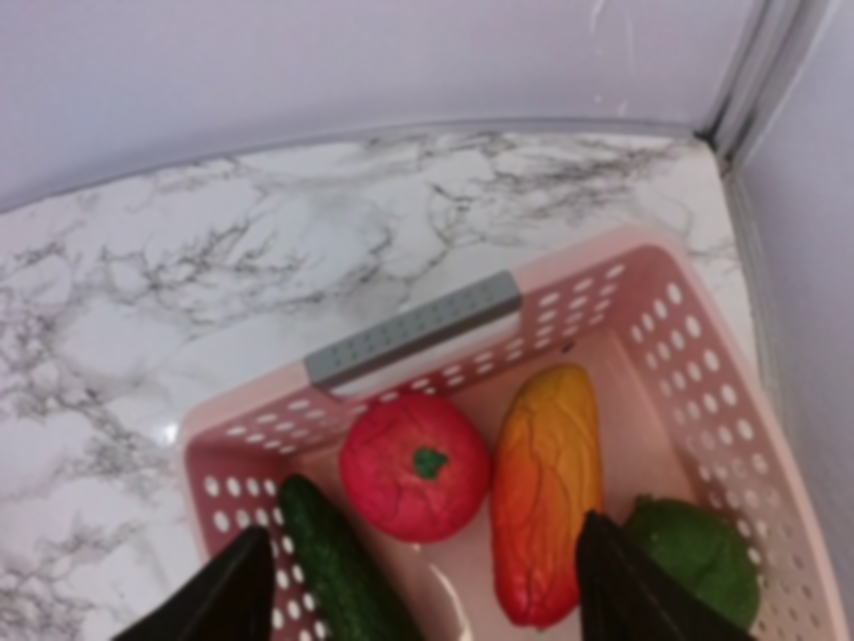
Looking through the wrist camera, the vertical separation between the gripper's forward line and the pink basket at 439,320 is 0.7 inches up.
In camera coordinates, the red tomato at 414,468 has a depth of 6.3 inches.
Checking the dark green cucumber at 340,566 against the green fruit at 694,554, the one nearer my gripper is the dark green cucumber.
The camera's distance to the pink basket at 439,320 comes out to 6.2 inches.
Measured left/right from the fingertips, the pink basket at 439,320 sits 0.3 inches to the right.
